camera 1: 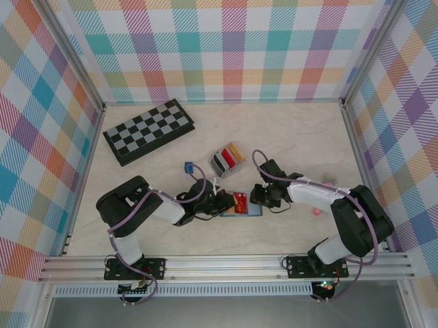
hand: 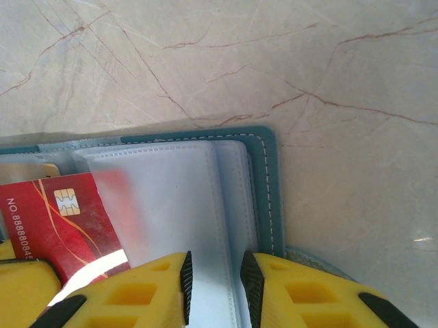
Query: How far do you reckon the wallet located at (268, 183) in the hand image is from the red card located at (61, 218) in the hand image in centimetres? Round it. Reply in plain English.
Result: Straight-line distance, the wallet located at (268, 183) in the hand image to the red card located at (61, 218) in the hand image: 8 centimeters.
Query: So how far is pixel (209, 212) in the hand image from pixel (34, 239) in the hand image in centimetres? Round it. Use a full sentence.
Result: Measured point to point, pixel (209, 212) in the hand image and pixel (34, 239) in the hand image are 8 centimeters apart.
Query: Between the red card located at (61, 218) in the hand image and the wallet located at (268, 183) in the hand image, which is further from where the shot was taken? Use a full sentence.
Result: Measured from the camera, the farther of the wallet located at (268, 183) in the hand image and the red card located at (61, 218) in the hand image is the red card.
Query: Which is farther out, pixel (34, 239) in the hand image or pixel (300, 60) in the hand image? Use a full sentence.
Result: Ranking pixel (34, 239) in the hand image and pixel (300, 60) in the hand image by depth, the farther comes out as pixel (34, 239) in the hand image.
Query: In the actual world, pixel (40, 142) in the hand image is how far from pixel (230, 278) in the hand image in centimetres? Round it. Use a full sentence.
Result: Taking depth into account, pixel (40, 142) in the hand image and pixel (230, 278) in the hand image are 10 centimeters apart.
